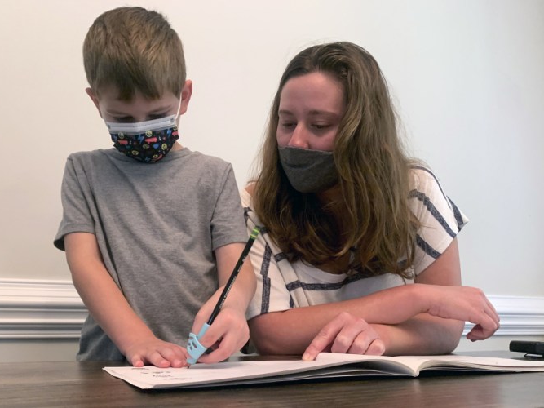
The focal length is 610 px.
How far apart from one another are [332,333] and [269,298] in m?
0.22

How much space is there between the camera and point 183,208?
1.00 metres

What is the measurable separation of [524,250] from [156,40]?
1.50 m

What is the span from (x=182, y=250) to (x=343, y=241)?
12.2 inches

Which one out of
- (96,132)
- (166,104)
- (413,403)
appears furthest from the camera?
(96,132)

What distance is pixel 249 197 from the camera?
3.83ft

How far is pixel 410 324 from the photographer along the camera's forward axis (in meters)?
1.00

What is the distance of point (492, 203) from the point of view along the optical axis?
193 centimetres

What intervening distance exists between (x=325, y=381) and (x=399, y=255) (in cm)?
50

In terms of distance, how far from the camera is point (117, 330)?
0.83 m

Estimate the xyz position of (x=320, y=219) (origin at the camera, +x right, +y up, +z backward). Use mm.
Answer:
(92, -28, -1132)

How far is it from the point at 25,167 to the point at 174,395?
2.73ft

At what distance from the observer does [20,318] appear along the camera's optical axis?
1161 mm

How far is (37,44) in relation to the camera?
1249 mm

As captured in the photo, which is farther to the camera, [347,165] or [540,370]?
[347,165]

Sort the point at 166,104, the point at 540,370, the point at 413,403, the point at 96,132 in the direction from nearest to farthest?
the point at 413,403, the point at 540,370, the point at 166,104, the point at 96,132

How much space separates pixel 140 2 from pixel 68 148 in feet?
1.23

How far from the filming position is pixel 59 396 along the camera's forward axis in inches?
19.8

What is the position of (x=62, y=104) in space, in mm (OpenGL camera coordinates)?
(-432, 205, -1257)

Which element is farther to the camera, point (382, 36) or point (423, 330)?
point (382, 36)

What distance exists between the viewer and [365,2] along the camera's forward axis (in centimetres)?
173

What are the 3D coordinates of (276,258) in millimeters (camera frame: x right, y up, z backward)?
(7, -98, -1099)
